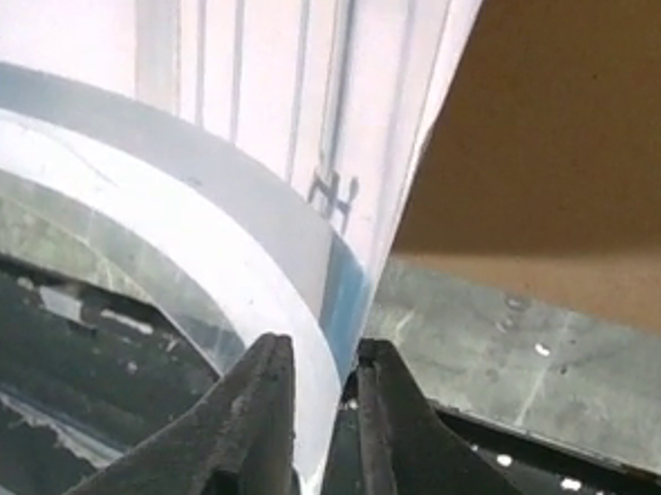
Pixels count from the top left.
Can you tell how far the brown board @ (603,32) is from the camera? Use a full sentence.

The brown board @ (603,32) lies at roughly 21.6cm from the camera.

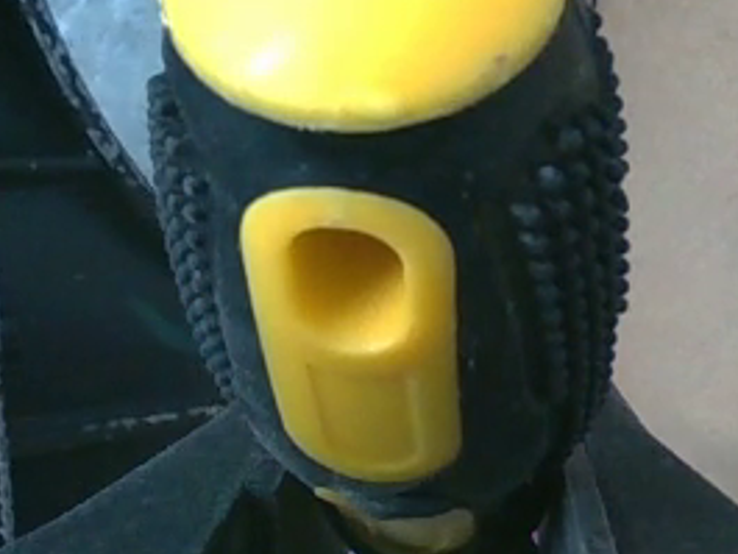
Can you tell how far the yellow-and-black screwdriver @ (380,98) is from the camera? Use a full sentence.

The yellow-and-black screwdriver @ (380,98) lies at roughly 6.2cm from the camera.

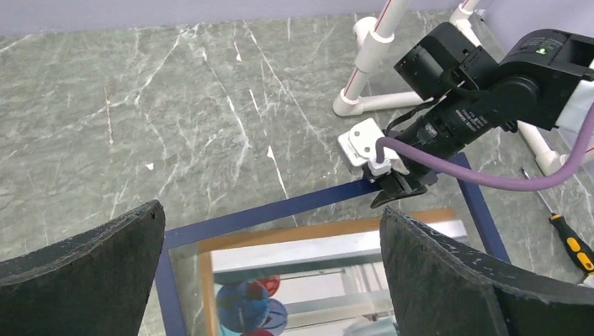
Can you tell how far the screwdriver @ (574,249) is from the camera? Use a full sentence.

The screwdriver @ (574,249) lies at roughly 60.0cm from the camera.

